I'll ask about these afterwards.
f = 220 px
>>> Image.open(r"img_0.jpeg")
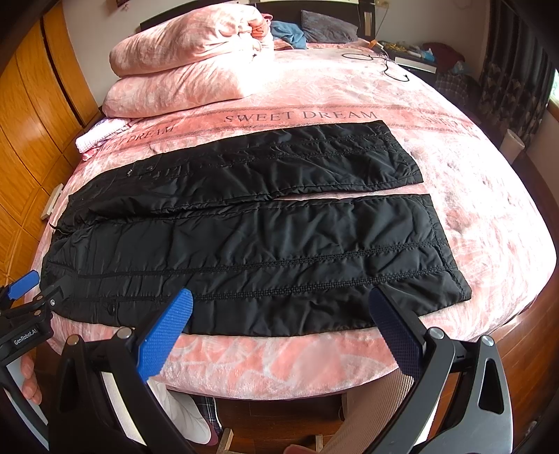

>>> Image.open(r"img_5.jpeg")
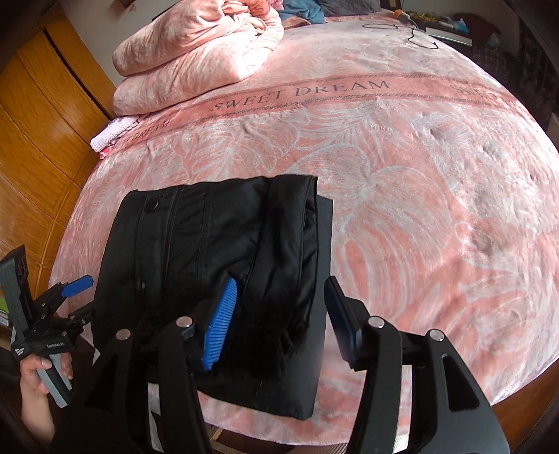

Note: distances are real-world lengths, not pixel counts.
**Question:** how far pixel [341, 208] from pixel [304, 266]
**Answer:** 11.8 centimeters

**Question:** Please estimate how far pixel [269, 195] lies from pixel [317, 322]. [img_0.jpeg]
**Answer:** 20.1 centimeters

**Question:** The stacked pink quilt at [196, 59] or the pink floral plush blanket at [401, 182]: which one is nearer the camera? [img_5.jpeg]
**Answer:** the pink floral plush blanket

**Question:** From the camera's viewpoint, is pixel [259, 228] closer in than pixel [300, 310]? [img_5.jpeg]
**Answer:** no

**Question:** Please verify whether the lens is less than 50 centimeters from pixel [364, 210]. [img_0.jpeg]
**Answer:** yes

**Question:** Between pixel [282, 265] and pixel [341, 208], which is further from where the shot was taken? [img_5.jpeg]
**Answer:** pixel [341, 208]

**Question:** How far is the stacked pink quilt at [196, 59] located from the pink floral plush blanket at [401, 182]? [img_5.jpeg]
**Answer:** 63.8 centimeters

